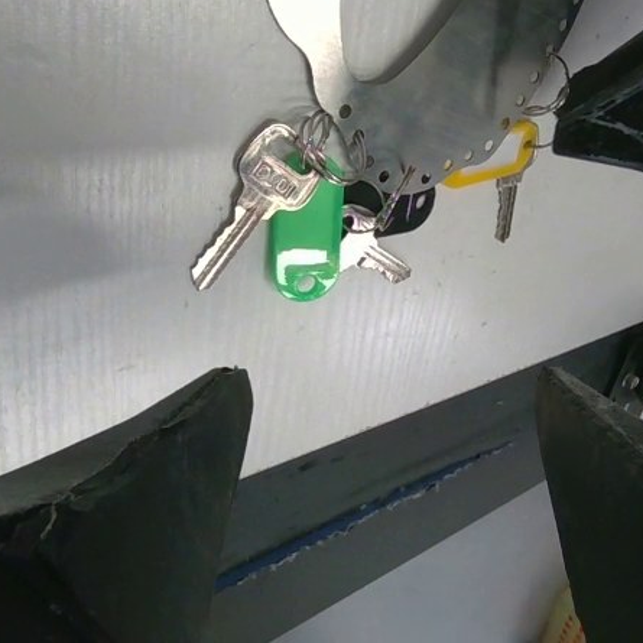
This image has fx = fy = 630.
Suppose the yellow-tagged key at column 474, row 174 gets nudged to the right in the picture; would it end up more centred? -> no
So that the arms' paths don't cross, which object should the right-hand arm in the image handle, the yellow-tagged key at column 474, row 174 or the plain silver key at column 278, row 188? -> the yellow-tagged key
